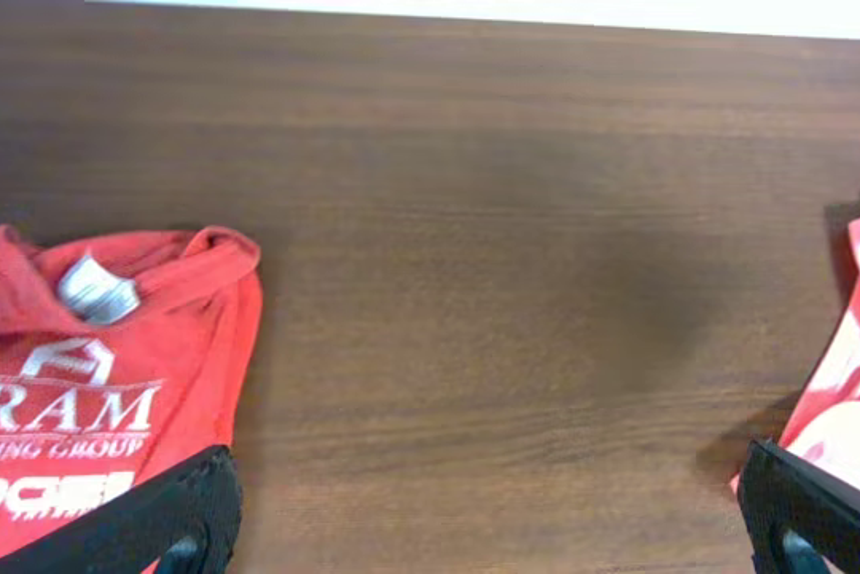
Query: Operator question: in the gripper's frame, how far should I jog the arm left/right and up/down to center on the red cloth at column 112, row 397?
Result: left 0.206 m, down 0.103 m
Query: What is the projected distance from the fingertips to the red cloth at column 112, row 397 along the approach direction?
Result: approx. 0.152 m
